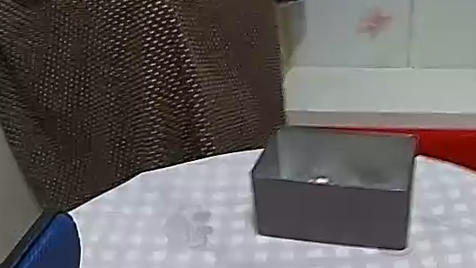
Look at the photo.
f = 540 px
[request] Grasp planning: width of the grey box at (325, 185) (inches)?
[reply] 5.5 in
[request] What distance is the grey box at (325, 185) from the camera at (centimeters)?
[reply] 45.4 cm
